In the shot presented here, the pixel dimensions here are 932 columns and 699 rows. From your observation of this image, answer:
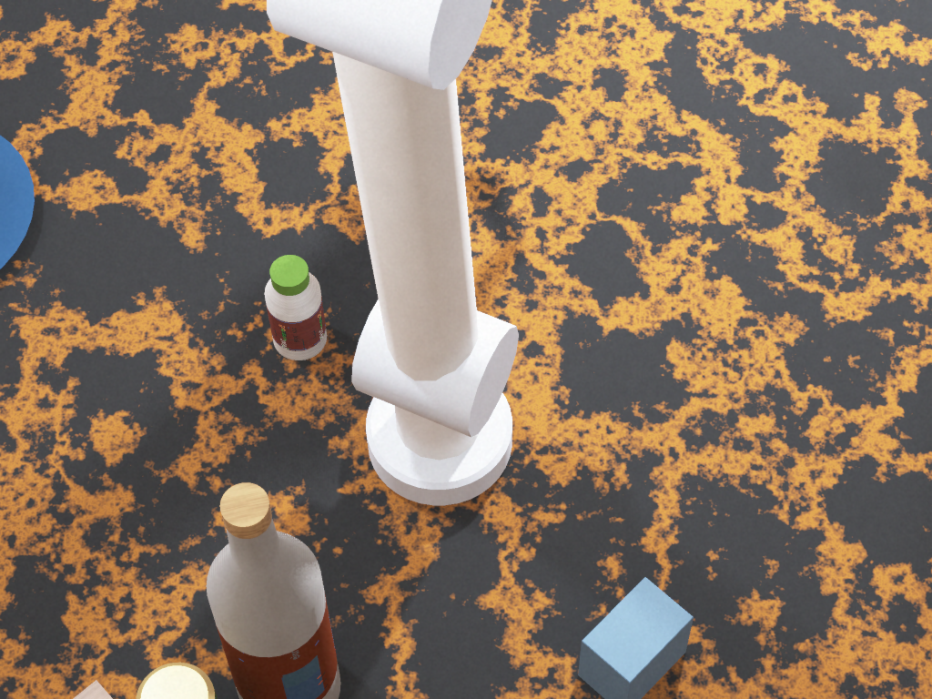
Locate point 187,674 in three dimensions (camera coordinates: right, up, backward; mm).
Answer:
(-187, -218, -1290)

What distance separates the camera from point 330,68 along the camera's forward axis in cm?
172.9

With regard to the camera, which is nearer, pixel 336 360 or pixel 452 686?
pixel 452 686

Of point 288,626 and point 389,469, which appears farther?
point 389,469

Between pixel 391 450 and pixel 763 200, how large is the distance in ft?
1.34

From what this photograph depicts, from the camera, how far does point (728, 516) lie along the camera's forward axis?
1494mm

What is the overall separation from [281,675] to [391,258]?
0.994 ft

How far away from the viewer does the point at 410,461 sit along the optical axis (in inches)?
58.37

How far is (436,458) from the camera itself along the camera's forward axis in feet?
4.86

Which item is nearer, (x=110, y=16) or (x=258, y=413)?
(x=258, y=413)

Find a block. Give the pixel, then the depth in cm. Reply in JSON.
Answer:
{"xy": [634, 643], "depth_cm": 136.9}

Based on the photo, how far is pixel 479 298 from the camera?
1.60m

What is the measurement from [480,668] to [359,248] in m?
0.39

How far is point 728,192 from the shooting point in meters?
1.65

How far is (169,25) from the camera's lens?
1.76 m

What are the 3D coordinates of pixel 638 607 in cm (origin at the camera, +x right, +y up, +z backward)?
(12.4, -18.6, -138.3)

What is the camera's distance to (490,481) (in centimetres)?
149.6

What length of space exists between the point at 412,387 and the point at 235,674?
23.8 centimetres
